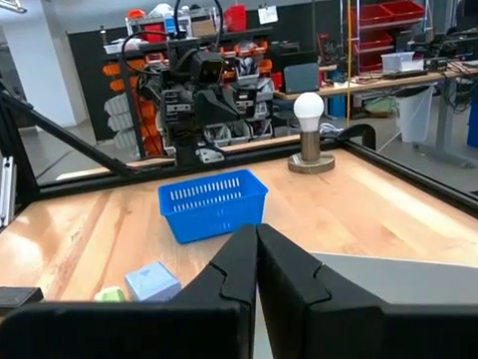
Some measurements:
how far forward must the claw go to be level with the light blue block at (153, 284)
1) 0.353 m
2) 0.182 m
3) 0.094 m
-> 2
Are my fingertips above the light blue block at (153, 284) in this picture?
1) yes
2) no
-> 1
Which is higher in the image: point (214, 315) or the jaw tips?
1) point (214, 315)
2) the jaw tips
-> 2
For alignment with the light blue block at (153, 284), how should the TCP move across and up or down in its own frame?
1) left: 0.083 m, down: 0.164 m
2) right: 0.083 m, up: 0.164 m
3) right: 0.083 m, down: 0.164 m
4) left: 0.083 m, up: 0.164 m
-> 1
